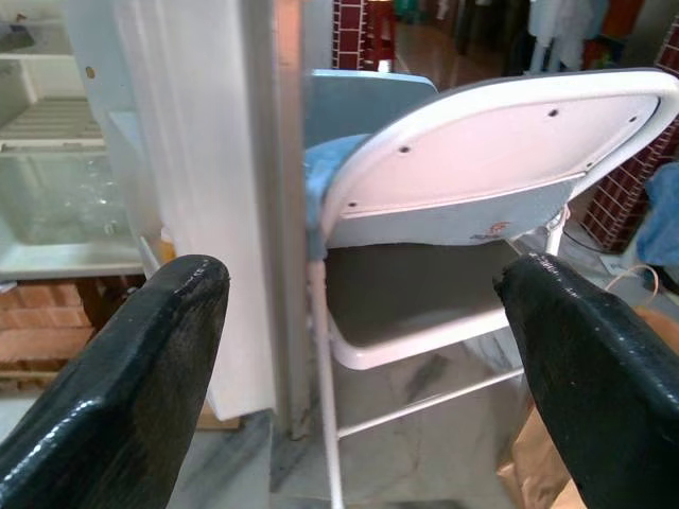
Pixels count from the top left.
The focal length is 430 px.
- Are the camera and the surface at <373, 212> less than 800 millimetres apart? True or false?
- true
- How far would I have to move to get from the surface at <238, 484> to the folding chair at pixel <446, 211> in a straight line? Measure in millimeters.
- 689 millimetres
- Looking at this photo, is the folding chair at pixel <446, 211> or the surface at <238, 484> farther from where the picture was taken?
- the surface at <238, 484>
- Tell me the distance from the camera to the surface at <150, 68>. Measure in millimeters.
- 302 millimetres
